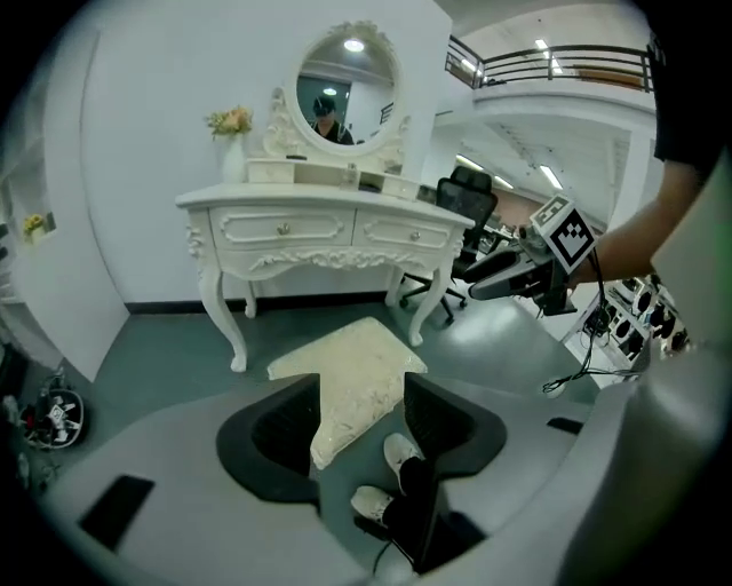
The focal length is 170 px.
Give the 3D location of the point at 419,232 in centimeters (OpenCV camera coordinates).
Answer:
(18.1, -19.2, 56.2)

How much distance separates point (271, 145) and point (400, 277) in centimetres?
109.2

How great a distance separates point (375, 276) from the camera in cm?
121.1

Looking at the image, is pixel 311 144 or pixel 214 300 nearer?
pixel 214 300

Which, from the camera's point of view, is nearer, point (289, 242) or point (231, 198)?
point (231, 198)

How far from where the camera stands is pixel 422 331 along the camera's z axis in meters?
1.166

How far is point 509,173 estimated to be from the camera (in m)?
3.864

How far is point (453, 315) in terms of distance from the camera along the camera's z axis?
4.169 ft

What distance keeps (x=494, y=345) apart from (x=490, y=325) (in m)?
0.234

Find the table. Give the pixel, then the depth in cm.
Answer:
(320, 218), 45.4 cm

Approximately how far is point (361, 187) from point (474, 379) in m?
1.225

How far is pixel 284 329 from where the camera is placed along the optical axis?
3.183 feet

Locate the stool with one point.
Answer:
(350, 377)

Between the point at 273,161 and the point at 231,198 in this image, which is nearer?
the point at 231,198

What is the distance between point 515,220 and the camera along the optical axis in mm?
4486

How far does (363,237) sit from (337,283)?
2.107 ft

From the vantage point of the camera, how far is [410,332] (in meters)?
1.035

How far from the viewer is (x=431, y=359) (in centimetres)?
97.7

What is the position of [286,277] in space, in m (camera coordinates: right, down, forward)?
(-0.483, -0.070, 0.998)
